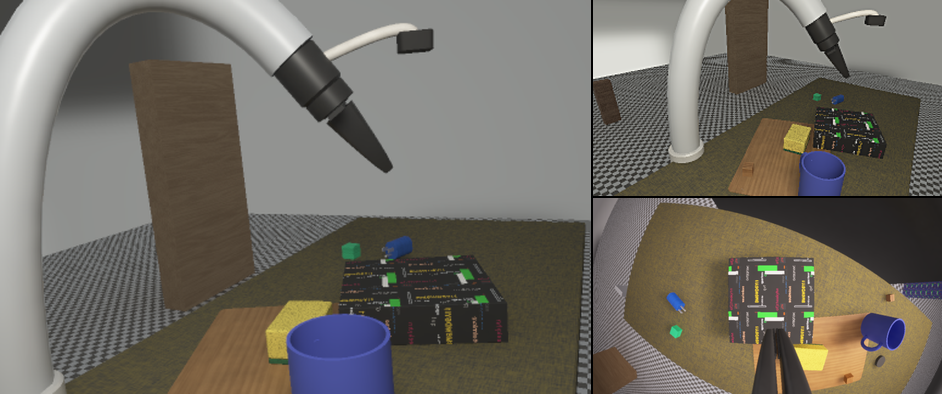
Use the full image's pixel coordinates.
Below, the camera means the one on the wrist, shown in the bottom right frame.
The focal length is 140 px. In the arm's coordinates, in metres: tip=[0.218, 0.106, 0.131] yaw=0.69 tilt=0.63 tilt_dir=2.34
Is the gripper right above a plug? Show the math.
Plug: pixel (676, 302)
Going straight down, the gripper lands at: (773, 311)
Gap right in the image ~ -0.254 m
Gap up in the image ~ 0.020 m
Image right, in the arm's axes = (cos(yaw), sin(yaw)) = (cos(0.69), sin(0.69)) = (0.771, 0.637)
Image up, in the arm's axes = (-sin(yaw), cos(yaw)) = (-0.637, 0.771)
Move = gap right * image right + gap up * image up = -0.254 * (0.771, 0.637) + 0.020 * (-0.637, 0.771) = (-0.209, -0.146) m
New position = tip + move = (0.218, 0.106) + (-0.209, -0.146) = (0.009, -0.040) m
Length of the move = sqrt((-0.209)**2 + (-0.146)**2) = 0.255 m
Lined up (within 0.02 m)? 0.255 >= 0.02, so no
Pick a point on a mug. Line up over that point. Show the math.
Mug: pixel (879, 331)
Going straight down, the gripper lands at: (773, 311)
Gap right in the image ~ 0.250 m
Gap up in the image ~ -0.054 m
Image right, in the arm's axes = (cos(yaw), sin(yaw)) = (cos(0.69), sin(0.69)) = (0.771, 0.637)
Image up, in the arm's axes = (-sin(yaw), cos(yaw)) = (-0.637, 0.771)
Move = gap right * image right + gap up * image up = 0.250 * (0.771, 0.637) + (-0.054) * (-0.637, 0.771) = (0.227, 0.118) m
New position = tip + move = (0.218, 0.106) + (0.227, 0.118) = (0.445, 0.224) m
Length of the move = sqrt(0.227**2 + 0.118**2) = 0.256 m
Lined up already (within 0.02 m)? 0.256 >= 0.02, so no
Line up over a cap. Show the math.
Cap: pixel (879, 361)
Going straight down, the gripper lands at: (773, 311)
Gap right in the image ~ 0.351 m
Gap up in the image ~ -0.189 m
Image right, in the arm's axes = (cos(yaw), sin(yaw)) = (cos(0.69), sin(0.69)) = (0.771, 0.637)
Image up, in the arm's axes = (-sin(yaw), cos(yaw)) = (-0.637, 0.771)
Move = gap right * image right + gap up * image up = 0.351 * (0.771, 0.637) + (-0.189) * (-0.637, 0.771) = (0.391, 0.078) m
New position = tip + move = (0.218, 0.106) + (0.391, 0.078) = (0.609, 0.184) m
Length of the move = sqrt(0.391**2 + 0.078**2) = 0.399 m
Lined up already (within 0.02 m)? 0.399 >= 0.02, so no
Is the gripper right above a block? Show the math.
Block: pixel (676, 331)
Going straight down, the gripper lands at: (773, 311)
Gap right in the image ~ -0.270 m
Gap up in the image ~ -0.063 m
Image right, in the arm's axes = (cos(yaw), sin(yaw)) = (cos(0.69), sin(0.69)) = (0.771, 0.637)
Image up, in the arm's axes = (-sin(yaw), cos(yaw)) = (-0.637, 0.771)
Move = gap right * image right + gap up * image up = -0.270 * (0.771, 0.637) + (-0.063) * (-0.637, 0.771) = (-0.168, -0.221) m
New position = tip + move = (0.218, 0.106) + (-0.168, -0.221) = (0.050, -0.115) m
Length of the move = sqrt((-0.168)**2 + (-0.221)**2) = 0.278 m
Lined up (within 0.02 m)? 0.278 >= 0.02, so no
